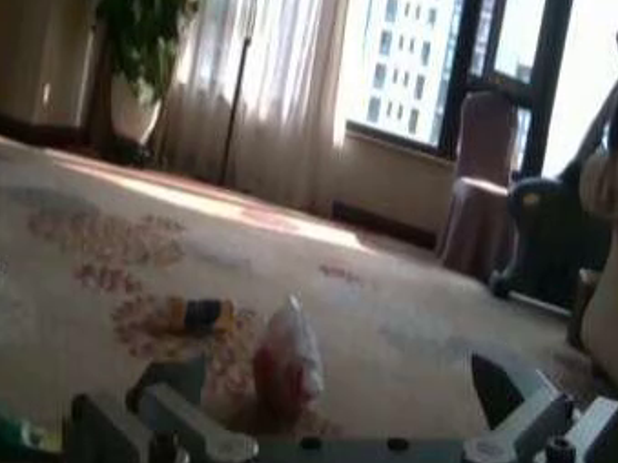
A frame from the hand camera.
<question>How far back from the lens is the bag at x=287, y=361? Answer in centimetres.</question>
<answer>Approx. 127.7 centimetres</answer>
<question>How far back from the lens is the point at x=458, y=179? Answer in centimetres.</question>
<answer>Approx. 376.3 centimetres</answer>
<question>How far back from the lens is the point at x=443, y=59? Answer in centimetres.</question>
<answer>Approx. 416.3 centimetres</answer>
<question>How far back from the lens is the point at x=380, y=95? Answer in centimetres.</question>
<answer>Approx. 421.9 centimetres</answer>
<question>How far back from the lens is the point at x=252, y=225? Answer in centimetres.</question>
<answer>Approx. 312.2 centimetres</answer>
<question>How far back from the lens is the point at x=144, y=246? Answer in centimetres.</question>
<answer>Approx. 217.9 centimetres</answer>
